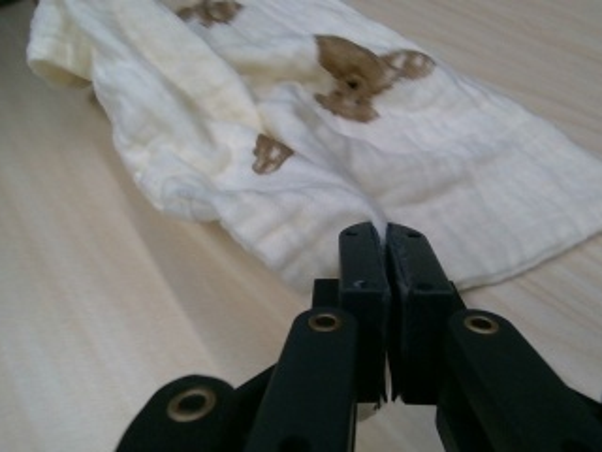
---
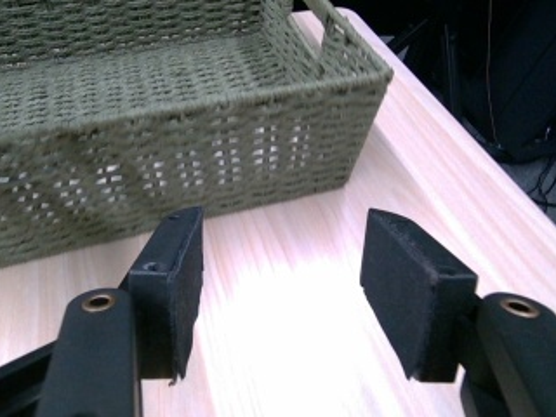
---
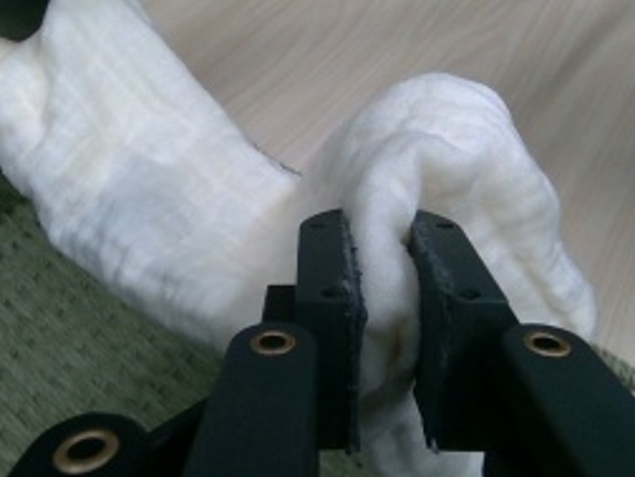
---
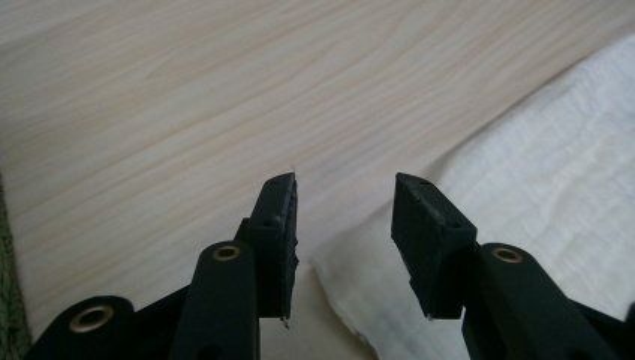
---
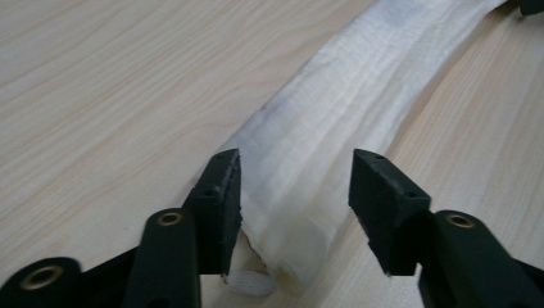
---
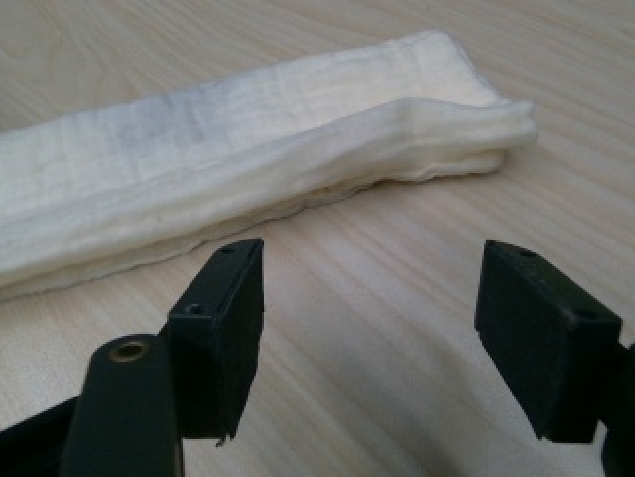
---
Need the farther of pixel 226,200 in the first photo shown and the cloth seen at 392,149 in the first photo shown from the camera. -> the cloth seen at 392,149 in the first photo shown
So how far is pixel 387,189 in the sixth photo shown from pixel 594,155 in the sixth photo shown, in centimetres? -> 7.7 cm
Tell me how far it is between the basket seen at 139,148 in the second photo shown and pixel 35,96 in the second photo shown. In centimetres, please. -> 24.2 cm
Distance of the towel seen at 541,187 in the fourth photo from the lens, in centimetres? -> 15.1 cm
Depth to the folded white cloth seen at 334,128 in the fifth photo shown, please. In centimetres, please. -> 16.6 cm
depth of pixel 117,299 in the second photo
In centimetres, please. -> 6.4 cm
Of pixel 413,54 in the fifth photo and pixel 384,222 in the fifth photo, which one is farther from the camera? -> pixel 413,54 in the fifth photo
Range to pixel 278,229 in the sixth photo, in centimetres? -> 15.1 cm
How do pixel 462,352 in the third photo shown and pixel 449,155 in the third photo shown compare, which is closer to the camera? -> pixel 462,352 in the third photo shown
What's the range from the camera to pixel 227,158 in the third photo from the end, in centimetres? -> 16.7 cm
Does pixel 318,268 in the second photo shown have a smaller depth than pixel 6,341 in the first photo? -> nope
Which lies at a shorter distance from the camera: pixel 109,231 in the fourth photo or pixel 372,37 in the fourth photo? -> pixel 109,231 in the fourth photo
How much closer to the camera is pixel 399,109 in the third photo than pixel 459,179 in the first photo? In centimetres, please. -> 5.9 cm
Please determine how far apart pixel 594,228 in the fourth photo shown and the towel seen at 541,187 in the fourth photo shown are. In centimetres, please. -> 2.6 cm
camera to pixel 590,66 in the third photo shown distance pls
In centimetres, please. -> 41.1 cm
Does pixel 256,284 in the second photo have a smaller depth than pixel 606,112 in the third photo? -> yep
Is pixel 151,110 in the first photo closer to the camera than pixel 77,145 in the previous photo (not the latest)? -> nope
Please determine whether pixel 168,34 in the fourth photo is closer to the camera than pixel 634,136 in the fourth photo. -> nope
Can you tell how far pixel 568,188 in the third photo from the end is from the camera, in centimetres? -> 15.0 cm
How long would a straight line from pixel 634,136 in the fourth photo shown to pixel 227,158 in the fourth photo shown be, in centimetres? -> 20.6 cm
